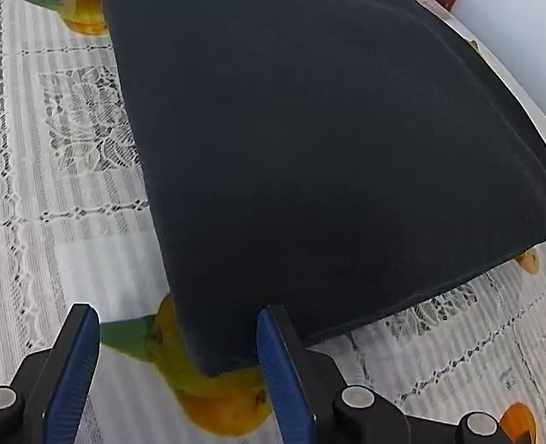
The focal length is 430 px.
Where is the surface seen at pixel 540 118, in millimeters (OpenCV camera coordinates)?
(398, -138, 530)

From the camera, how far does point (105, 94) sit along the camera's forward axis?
0.229 meters

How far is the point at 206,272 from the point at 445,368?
0.516ft

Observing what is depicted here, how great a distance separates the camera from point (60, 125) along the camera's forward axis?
0.669ft

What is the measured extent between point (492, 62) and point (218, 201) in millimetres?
607

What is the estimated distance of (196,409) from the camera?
0.153m

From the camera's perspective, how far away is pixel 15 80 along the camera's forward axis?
0.210m

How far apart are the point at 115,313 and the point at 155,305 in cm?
1.7

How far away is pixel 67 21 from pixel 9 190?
0.514 ft

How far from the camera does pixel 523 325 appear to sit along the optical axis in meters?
0.264

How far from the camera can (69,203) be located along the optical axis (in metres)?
0.182

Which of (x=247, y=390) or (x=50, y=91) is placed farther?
(x=50, y=91)

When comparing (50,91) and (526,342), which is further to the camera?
(526,342)

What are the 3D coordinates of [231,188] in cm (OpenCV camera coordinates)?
(-1.4, -1.1, 14.3)

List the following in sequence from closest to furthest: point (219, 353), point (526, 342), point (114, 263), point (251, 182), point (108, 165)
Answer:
point (219, 353) → point (251, 182) → point (114, 263) → point (108, 165) → point (526, 342)

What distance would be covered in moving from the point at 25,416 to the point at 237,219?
89 millimetres

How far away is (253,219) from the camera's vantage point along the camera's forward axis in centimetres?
14.0

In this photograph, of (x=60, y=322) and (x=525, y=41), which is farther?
(x=525, y=41)

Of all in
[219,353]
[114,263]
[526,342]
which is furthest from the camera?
[526,342]

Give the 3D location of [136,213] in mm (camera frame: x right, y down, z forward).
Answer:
(-63, -4, 193)

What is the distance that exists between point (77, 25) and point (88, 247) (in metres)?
0.181

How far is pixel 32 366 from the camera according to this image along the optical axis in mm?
80

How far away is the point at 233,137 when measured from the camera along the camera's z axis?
0.505 feet
